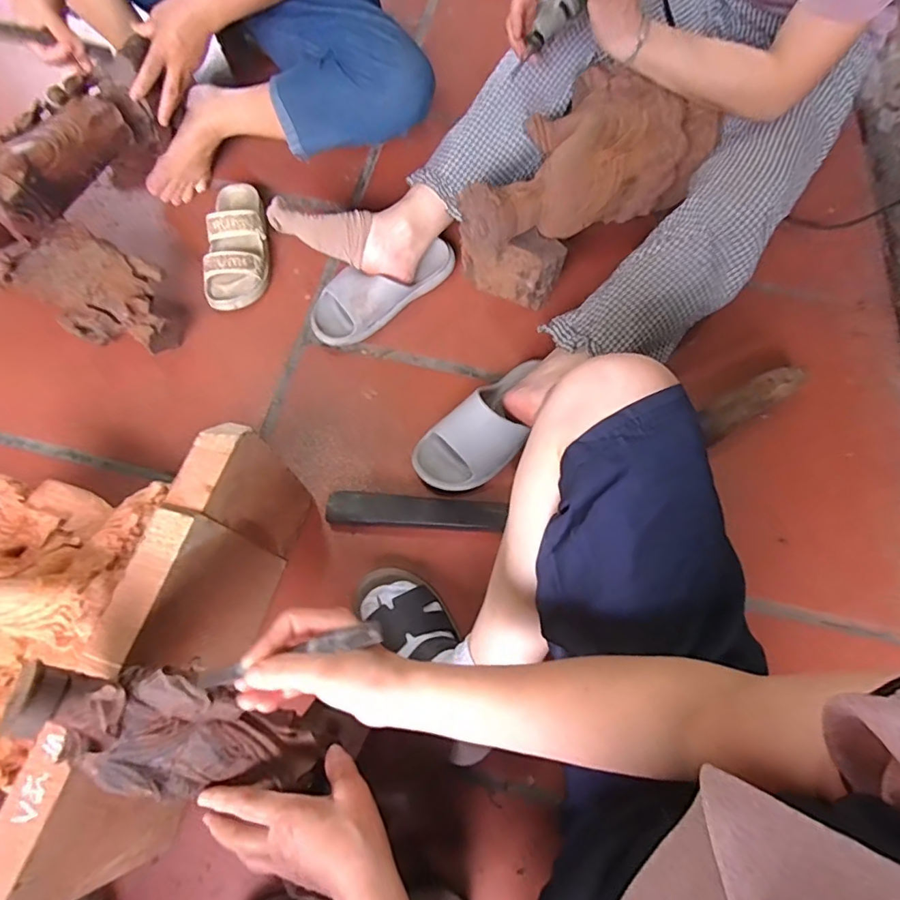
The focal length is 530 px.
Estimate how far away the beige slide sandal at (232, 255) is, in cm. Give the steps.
Endpoints: (236, 182), (236, 310)
True span ≈ 19.8 cm
Span in the image = 310 - 182 = 128 px
Distance from the camera = focal length · true span / span in the image = 530 · 19.8 / 128 = 82.0 cm
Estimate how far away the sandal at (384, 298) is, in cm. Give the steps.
Endpoints: (314, 335), (443, 239)
True span ≈ 24.6 cm
Span in the image = √((443 - 314)² + (335 - 239)²) = 161 px
Distance from the camera = focal length · true span / span in the image = 530 · 24.6 / 161 = 81.0 cm
